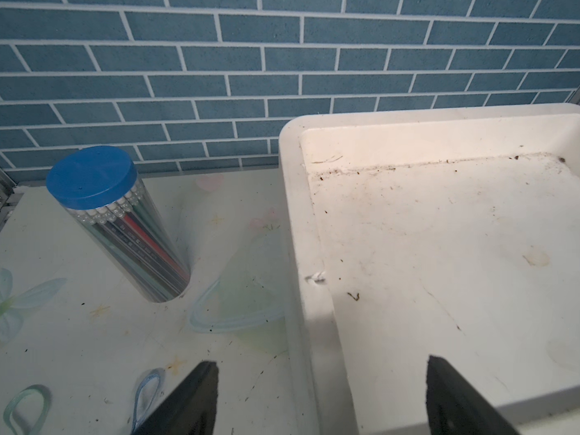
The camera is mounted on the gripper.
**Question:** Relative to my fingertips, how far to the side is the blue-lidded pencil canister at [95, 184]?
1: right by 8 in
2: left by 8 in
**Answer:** 2

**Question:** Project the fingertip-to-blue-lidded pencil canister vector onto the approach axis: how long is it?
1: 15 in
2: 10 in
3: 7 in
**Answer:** 3

